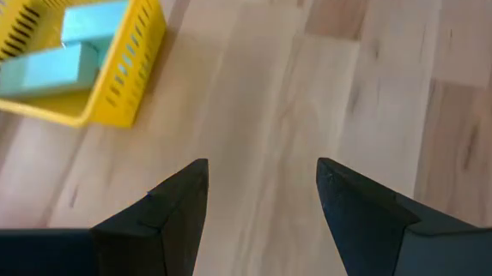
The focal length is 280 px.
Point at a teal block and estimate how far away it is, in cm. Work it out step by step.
Pixel: (48, 73)
Opposite edges: (43, 52), (50, 94)
Apparent size = sqrt((50 - 43)^2 + (94 - 52)^2) = 43 px
Physical size: about 3.2 cm
Depth = focal length * physical size / apparent size = 280 * 3.2 / 43 = 20.8 cm
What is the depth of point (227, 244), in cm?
16.6
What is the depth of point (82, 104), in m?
0.213
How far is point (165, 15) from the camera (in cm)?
22.6
